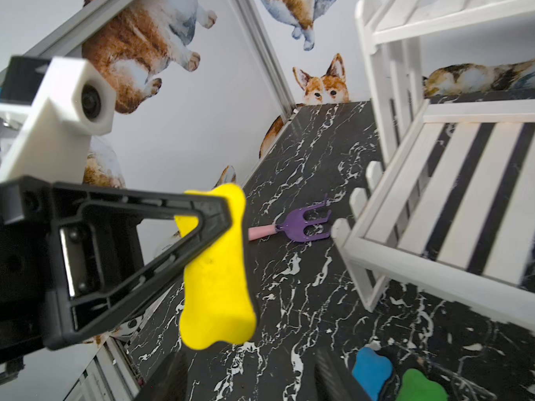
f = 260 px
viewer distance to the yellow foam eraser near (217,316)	5 inches.
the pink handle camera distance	20 inches.
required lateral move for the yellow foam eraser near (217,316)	Left.
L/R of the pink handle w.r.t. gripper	Right.
